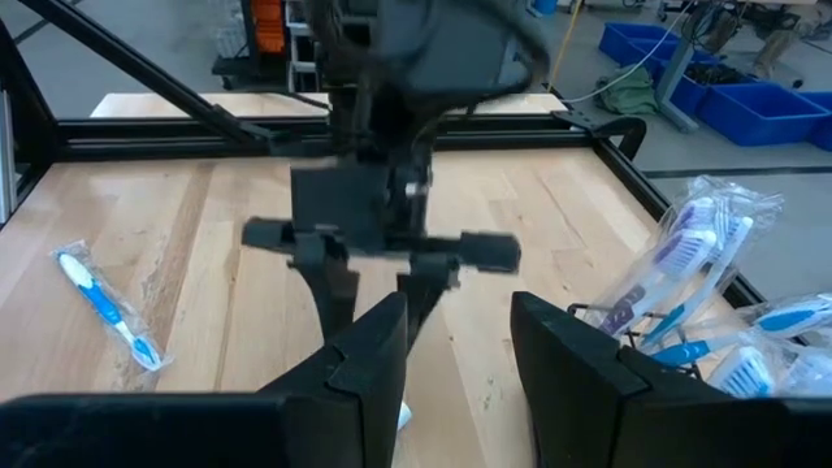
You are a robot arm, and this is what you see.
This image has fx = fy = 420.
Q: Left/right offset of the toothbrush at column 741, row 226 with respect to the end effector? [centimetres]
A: 15.1 to the right
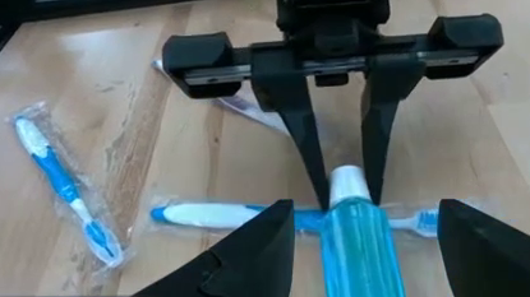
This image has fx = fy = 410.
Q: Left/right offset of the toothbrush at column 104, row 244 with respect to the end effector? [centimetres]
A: 13.1 to the left
